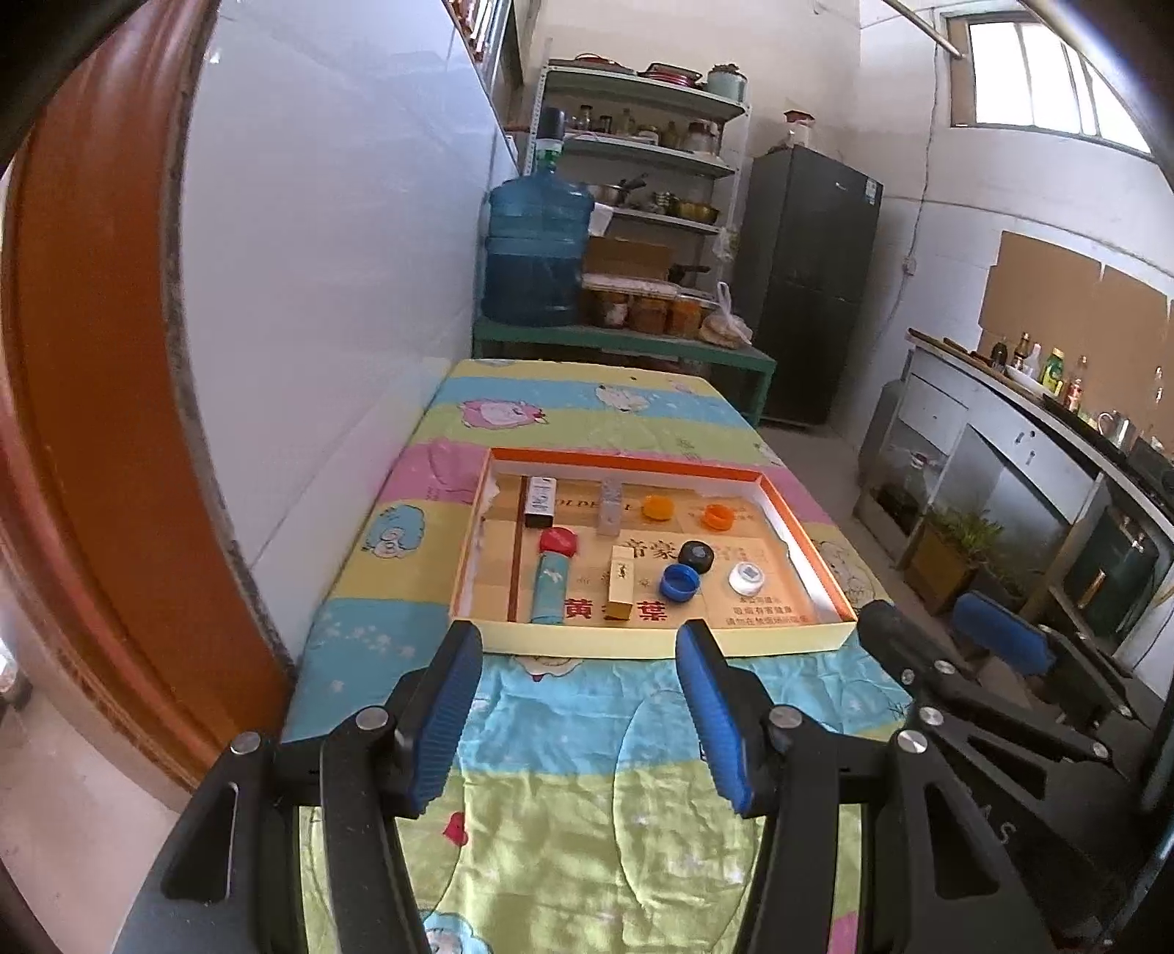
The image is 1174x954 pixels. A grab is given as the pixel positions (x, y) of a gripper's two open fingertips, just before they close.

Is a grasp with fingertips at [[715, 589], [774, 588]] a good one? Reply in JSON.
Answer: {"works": true}

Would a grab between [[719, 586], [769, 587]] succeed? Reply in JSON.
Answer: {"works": true}

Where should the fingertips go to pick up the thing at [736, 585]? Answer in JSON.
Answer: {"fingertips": [[724, 558], [769, 613]]}

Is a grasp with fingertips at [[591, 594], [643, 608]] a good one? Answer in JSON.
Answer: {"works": true}

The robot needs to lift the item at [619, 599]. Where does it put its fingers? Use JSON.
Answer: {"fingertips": [[594, 585], [642, 593]]}

